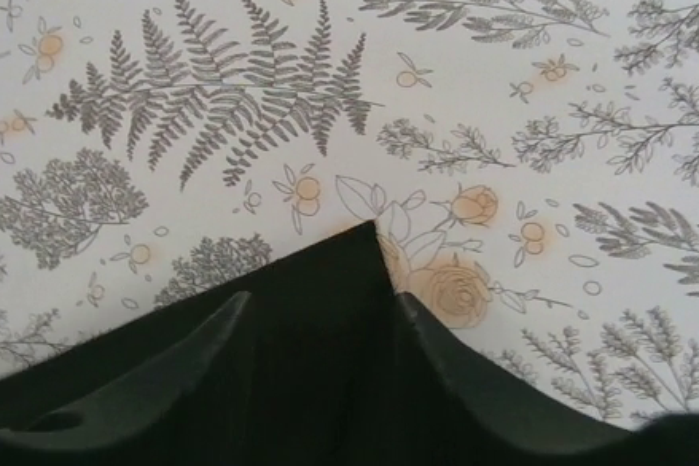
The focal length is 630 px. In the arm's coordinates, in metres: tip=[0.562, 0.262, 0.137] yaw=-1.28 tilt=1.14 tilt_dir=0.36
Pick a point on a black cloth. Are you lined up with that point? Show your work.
Black cloth: at (287, 434)
Spot straight below the gripper: (368, 341)
Gap right in the image ~ -0.033 m
Gap up in the image ~ -0.036 m
Image right, in the arm's axes = (cos(yaw), sin(yaw)) = (cos(-1.28), sin(-1.28)) = (0.287, -0.958)
Image up, in the arm's axes = (-sin(yaw), cos(yaw)) = (0.958, 0.287)
Move = gap right * image right + gap up * image up = -0.033 * (0.287, -0.958) + (-0.036) * (0.958, 0.287) = (-0.044, 0.021) m
Goal = tip + move = (0.562, 0.262) + (-0.044, 0.021) = (0.518, 0.283) m
Distance to move = sqrt((-0.044)**2 + 0.021**2) = 0.049 m
Lined up (within 0.02 m)? 0.049 >= 0.02, so no
